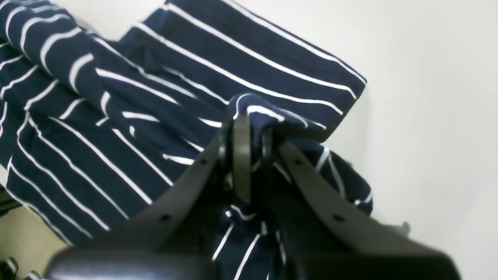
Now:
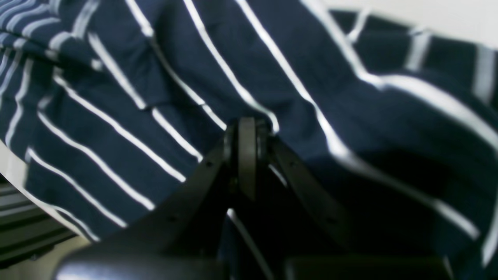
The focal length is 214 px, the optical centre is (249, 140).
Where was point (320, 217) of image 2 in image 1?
on the gripper
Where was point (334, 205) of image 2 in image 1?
on the gripper
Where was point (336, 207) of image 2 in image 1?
on the gripper
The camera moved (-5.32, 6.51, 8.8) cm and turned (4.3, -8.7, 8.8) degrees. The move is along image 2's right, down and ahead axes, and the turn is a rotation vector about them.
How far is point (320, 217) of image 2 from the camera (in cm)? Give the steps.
Match in image 1: it moves with the camera, so can't triangulate
Depth ≈ 5.9 cm
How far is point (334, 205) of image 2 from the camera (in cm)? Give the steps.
Match in image 1: it moves with the camera, so can't triangulate
Depth ≈ 6.3 cm
